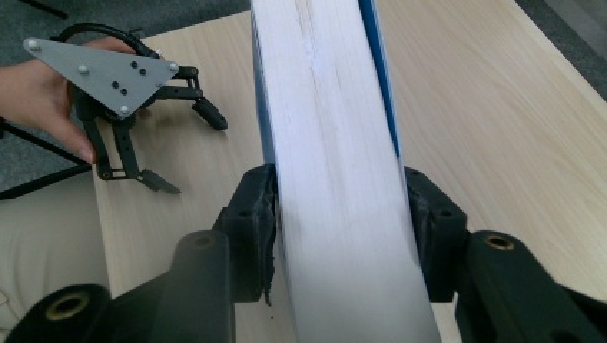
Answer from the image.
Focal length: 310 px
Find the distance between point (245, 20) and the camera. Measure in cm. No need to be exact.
42 centimeters
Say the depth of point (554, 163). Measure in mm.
347 millimeters
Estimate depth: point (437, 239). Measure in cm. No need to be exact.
8 centimeters
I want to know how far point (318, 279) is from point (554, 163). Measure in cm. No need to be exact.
39 centimeters
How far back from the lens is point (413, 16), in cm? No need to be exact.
43 centimeters
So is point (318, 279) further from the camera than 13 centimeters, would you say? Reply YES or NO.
NO
